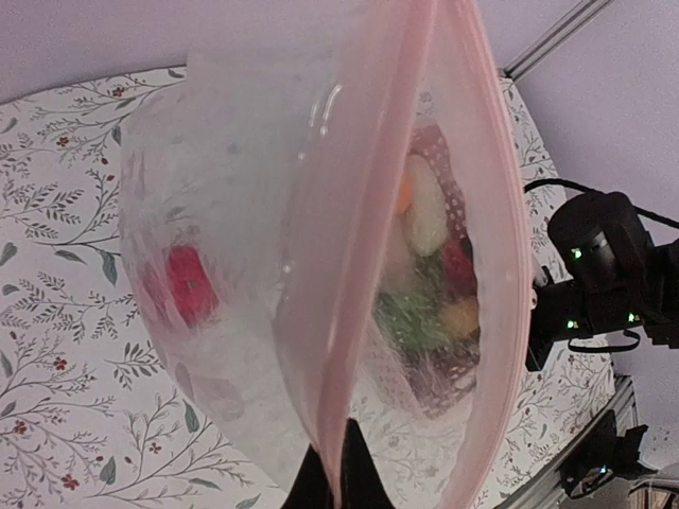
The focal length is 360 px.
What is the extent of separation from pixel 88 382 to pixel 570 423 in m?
0.699

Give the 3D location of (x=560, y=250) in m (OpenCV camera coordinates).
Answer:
(0.167, 0.001, 0.235)

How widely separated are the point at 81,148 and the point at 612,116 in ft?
2.826

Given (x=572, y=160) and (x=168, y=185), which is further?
(x=572, y=160)

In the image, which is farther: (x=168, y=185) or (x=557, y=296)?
(x=168, y=185)

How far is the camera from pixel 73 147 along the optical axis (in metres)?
0.330

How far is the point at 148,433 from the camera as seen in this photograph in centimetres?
29.2

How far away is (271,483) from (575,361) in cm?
53.0

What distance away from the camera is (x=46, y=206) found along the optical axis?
30.5 cm

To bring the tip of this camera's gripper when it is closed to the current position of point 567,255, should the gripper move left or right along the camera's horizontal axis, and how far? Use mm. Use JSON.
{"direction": "right", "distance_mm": 170}

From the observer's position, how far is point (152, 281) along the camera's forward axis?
30.8 centimetres

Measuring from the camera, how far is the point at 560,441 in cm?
46.9

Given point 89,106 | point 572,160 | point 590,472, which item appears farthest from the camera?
point 572,160

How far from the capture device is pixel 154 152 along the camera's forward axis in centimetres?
34.3

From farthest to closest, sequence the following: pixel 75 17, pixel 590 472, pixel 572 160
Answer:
pixel 572 160, pixel 590 472, pixel 75 17

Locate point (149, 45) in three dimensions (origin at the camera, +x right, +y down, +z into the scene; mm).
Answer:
(-232, -254, 358)

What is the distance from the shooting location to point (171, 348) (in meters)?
0.309

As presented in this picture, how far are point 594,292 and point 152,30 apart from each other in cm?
52.7

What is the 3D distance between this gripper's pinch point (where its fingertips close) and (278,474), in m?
0.294

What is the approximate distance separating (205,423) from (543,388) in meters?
0.487

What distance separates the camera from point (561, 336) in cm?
28.5

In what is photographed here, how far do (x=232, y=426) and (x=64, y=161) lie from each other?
13.51 inches

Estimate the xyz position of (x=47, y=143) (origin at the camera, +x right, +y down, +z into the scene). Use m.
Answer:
(-0.339, -0.124, 0.318)

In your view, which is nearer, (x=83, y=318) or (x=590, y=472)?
(x=83, y=318)

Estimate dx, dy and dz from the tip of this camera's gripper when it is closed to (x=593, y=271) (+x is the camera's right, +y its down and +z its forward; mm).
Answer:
(190, -35, 128)

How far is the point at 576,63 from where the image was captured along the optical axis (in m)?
0.556

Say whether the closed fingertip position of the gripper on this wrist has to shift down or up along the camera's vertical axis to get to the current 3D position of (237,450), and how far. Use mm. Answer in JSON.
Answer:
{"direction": "down", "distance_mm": 151}
